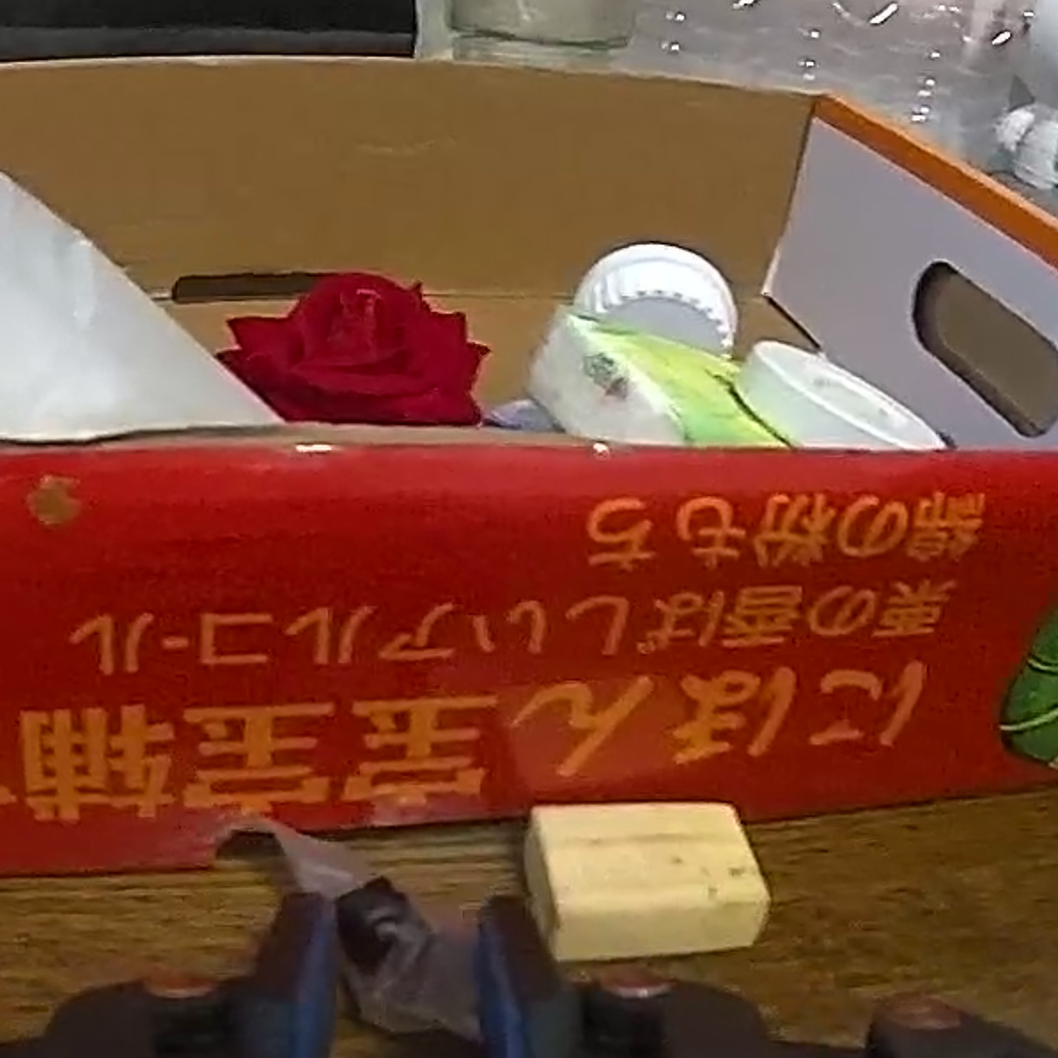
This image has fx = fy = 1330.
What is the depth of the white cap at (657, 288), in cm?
32.6
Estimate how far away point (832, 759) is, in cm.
20.2
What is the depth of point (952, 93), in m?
0.55
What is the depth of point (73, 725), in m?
0.17
